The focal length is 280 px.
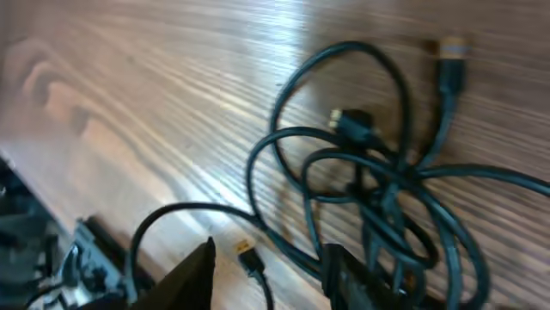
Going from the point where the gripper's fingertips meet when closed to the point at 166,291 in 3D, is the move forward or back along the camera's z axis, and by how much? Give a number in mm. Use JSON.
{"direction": "back", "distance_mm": 33}

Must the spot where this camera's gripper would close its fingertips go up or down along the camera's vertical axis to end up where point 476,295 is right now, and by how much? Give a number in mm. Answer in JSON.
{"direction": "down", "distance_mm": 40}

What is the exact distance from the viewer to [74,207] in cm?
39.2

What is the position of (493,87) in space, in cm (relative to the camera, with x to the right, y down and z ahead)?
(12.2, -3.7, 15.2)

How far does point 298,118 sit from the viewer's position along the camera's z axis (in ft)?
0.698

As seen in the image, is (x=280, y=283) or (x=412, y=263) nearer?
(x=412, y=263)

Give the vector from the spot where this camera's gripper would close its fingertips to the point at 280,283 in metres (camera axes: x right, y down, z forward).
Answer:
(0.007, 0.068, 0.127)

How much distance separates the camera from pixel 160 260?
0.296 meters

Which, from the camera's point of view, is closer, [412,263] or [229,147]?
[412,263]

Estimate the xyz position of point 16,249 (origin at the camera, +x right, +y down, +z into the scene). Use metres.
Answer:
(-1.516, 0.563, 1.639)

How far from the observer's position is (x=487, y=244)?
15.4cm

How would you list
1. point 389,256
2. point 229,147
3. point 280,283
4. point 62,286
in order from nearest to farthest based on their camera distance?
point 389,256 < point 280,283 < point 229,147 < point 62,286

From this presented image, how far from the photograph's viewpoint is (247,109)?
0.777ft

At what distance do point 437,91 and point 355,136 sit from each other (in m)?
0.055

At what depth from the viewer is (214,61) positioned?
25.6cm

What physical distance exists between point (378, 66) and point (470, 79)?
52mm

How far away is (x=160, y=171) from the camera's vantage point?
295mm

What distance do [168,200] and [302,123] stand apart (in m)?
0.169

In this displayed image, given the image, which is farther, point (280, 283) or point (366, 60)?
point (280, 283)

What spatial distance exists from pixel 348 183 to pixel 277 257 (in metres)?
0.085

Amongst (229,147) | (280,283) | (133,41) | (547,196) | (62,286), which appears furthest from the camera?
(62,286)

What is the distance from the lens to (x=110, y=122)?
1.126 ft

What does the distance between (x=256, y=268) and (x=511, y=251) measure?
0.166 metres

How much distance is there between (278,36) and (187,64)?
10.2 centimetres

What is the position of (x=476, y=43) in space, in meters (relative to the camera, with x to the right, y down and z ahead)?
(0.116, -0.063, 0.156)

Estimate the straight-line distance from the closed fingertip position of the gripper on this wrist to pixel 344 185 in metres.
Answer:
0.113

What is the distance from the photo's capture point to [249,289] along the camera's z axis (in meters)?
0.237
